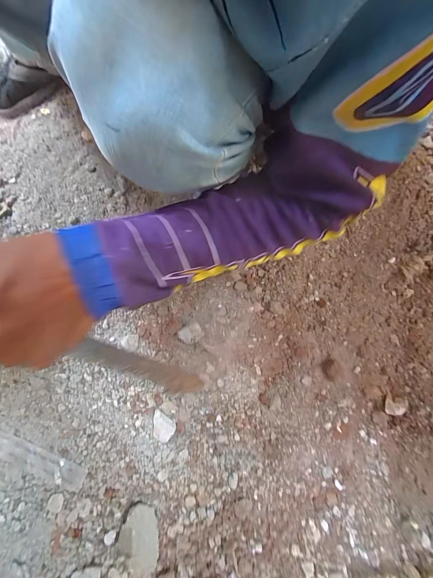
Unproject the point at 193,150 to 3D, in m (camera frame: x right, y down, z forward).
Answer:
(-0.014, -0.084, 0.171)

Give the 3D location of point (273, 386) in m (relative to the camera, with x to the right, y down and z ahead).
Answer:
(0.100, 0.172, 0.508)

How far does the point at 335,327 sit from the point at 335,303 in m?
0.047

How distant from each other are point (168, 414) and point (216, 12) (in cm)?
51.0

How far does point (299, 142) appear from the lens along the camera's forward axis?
0.197 m

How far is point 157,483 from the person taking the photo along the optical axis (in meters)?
0.481

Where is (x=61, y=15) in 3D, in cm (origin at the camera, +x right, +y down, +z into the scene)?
(-7.8, -13.7, 13.9)

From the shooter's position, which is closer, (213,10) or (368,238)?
(213,10)

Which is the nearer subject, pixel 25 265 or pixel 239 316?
pixel 25 265

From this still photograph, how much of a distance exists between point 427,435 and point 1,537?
0.819m

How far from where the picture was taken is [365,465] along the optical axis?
1.768ft

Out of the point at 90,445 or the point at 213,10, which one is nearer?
the point at 213,10

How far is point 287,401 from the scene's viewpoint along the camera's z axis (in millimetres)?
500

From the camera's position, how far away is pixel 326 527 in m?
0.473

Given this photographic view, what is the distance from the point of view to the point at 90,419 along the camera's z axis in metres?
0.497

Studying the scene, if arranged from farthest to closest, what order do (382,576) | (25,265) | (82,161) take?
1. (82,161)
2. (382,576)
3. (25,265)

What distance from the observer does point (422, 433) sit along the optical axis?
614 millimetres

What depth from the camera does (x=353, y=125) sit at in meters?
0.178

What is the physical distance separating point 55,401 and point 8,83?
0.660 meters

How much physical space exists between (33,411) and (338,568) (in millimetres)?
549

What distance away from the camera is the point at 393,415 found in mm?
601

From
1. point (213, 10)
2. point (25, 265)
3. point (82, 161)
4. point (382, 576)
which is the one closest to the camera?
point (213, 10)

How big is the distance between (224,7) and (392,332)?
0.586 meters
